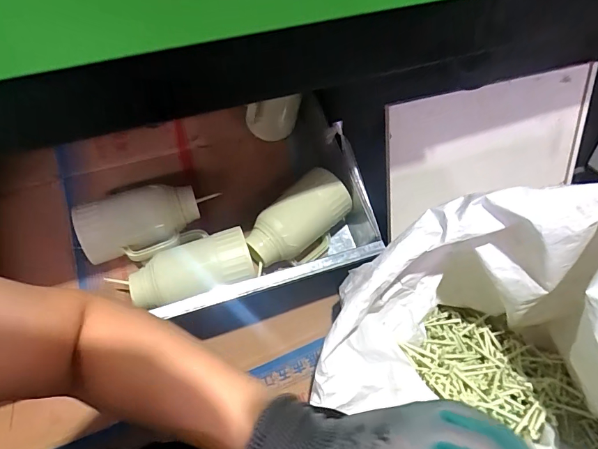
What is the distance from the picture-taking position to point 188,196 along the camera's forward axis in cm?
91.6

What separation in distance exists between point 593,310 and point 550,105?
1.820 ft

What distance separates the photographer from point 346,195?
90.0cm

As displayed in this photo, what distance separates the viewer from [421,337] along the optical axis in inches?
37.01

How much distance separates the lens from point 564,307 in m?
0.922

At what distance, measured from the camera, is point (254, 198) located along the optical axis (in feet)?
3.735

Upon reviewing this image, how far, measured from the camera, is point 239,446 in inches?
10.64

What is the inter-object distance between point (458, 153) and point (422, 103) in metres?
0.181

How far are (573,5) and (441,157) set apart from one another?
0.372 m

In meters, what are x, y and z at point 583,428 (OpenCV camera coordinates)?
(0.659, 0.473, 0.914)

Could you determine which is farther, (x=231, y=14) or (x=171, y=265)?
(x=171, y=265)

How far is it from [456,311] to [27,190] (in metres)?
1.161

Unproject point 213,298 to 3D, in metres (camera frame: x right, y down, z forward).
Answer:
(-0.165, 0.143, 0.761)

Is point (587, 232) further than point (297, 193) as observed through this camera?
No

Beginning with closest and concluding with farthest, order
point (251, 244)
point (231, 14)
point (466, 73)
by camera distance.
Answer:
point (231, 14) → point (466, 73) → point (251, 244)

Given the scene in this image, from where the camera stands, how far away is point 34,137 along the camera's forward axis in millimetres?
599

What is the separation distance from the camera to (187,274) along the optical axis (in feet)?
2.678

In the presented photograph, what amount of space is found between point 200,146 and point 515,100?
2.630ft

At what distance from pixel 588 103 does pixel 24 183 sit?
1.465 m

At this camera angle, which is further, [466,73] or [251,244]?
[251,244]

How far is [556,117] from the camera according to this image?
987 millimetres

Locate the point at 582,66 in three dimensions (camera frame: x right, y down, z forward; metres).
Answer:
(0.682, -0.380, 0.948)

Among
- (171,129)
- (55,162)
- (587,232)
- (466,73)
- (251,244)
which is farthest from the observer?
(171,129)
